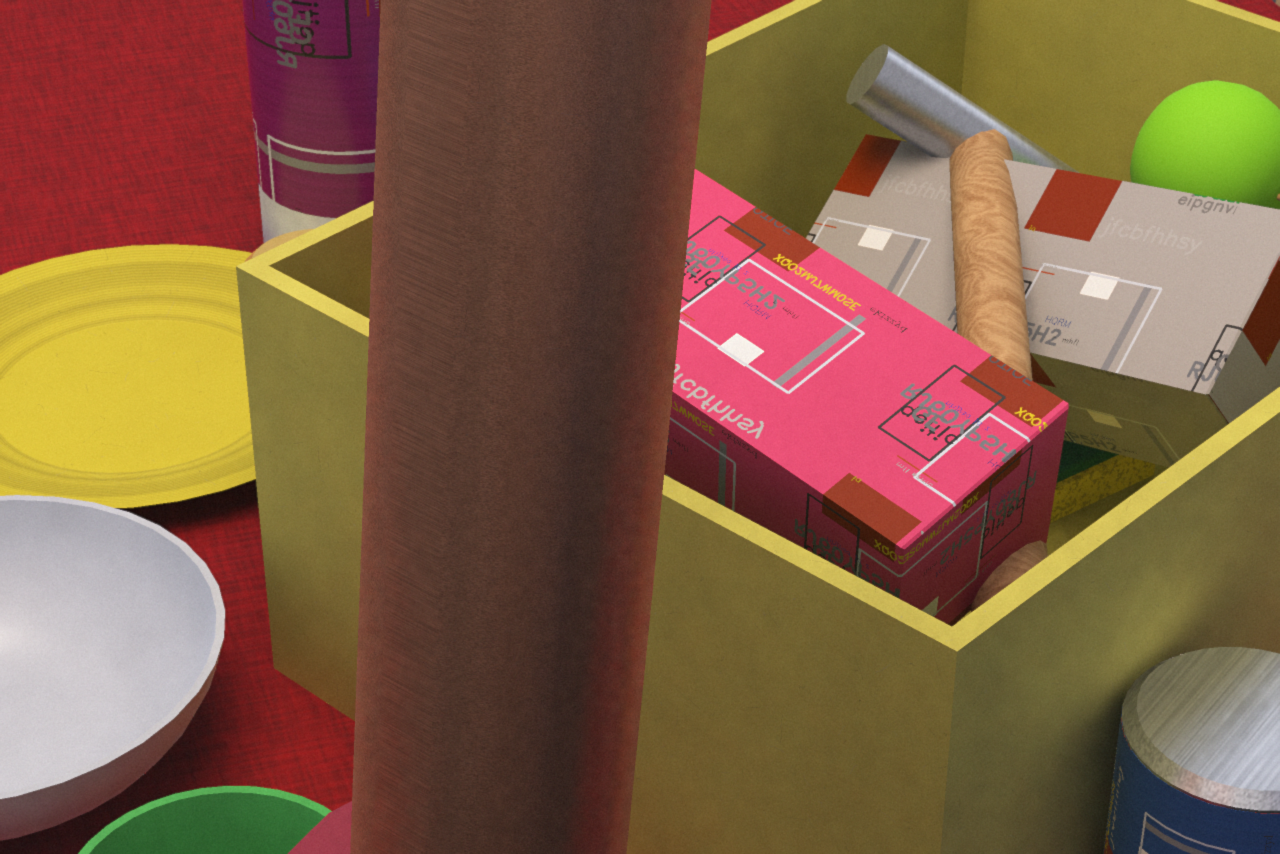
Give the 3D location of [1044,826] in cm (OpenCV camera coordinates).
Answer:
(12.2, 12.0, 81.3)

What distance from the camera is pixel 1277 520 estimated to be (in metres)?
0.856

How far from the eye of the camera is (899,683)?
2.456 feet

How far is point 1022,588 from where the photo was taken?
75.0cm

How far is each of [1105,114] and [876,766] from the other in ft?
1.437

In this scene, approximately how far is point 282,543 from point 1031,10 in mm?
402

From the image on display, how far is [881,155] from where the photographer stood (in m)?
1.065

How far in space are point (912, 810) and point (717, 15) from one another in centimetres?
76.6

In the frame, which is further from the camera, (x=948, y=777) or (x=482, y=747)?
(x=948, y=777)

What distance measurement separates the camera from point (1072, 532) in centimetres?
105.7

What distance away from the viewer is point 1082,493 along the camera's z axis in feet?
3.487

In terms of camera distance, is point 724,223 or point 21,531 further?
point 21,531

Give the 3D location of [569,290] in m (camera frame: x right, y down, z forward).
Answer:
(-0.014, -0.028, 0.550)

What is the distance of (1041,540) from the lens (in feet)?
2.772

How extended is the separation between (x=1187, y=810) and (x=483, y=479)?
11.76 inches

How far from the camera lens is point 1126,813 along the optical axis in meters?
0.804

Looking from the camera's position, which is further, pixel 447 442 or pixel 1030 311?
pixel 1030 311
